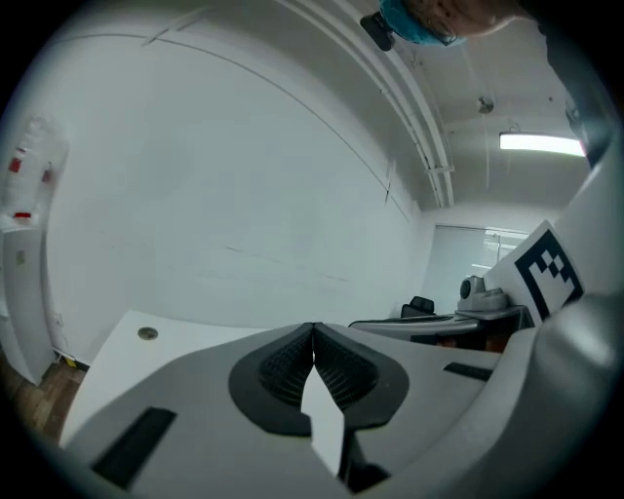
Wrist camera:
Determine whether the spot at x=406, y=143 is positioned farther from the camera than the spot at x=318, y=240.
Yes.
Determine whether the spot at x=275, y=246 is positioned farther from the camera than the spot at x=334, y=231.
No.
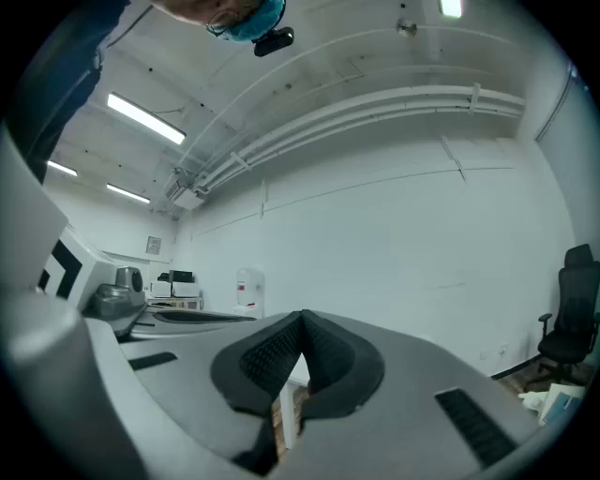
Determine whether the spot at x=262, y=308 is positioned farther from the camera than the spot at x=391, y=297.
Yes.
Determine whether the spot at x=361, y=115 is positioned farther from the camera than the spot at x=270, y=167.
No.
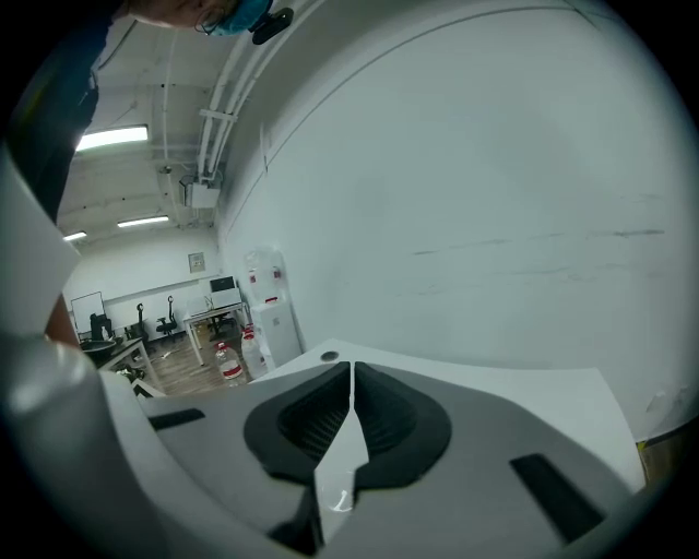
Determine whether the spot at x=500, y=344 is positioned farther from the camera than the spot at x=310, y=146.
No.
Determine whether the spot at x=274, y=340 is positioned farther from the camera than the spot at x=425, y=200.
Yes.
